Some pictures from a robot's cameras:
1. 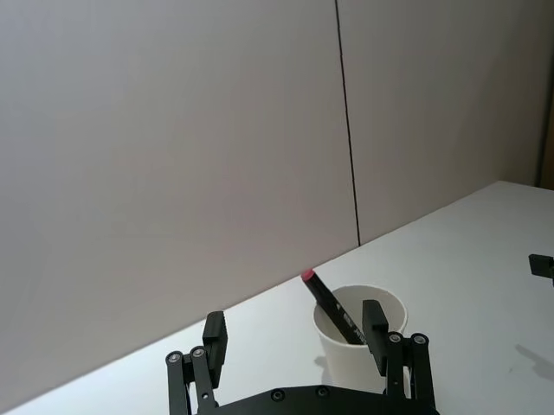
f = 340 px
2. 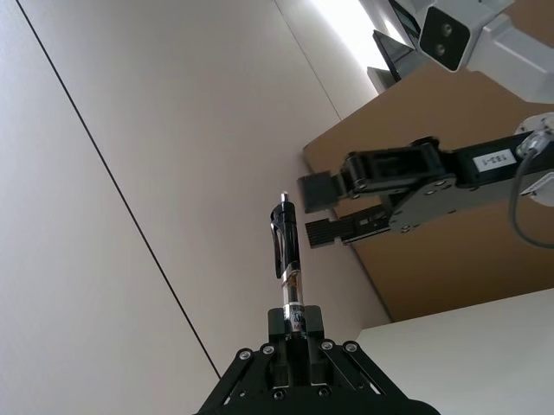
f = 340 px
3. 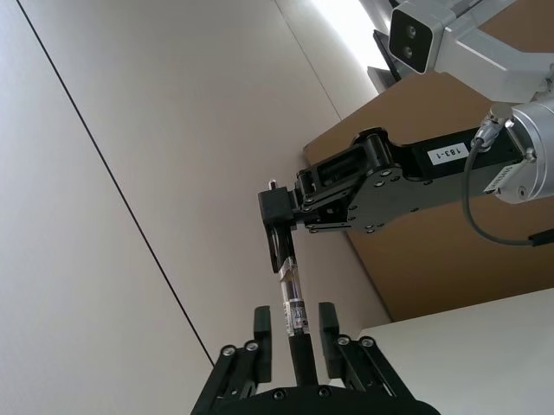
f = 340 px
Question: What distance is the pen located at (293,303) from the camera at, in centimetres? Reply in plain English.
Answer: About 19.9 centimeters.

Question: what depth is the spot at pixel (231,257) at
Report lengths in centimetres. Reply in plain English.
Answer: That's 66.3 centimeters.

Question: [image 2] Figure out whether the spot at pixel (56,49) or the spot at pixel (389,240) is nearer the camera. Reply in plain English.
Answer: Closer: the spot at pixel (56,49)

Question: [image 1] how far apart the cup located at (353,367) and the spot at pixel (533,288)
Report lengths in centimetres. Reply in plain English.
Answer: The distance is about 33.4 centimeters.

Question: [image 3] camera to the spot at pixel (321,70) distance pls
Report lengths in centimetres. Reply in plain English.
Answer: That's 129.4 centimeters.

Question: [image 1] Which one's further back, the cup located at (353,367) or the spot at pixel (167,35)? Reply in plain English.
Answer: Probably the spot at pixel (167,35).

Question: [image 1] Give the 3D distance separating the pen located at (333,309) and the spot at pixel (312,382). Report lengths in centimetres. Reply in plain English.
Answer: Roughly 12.1 centimeters in a straight line.

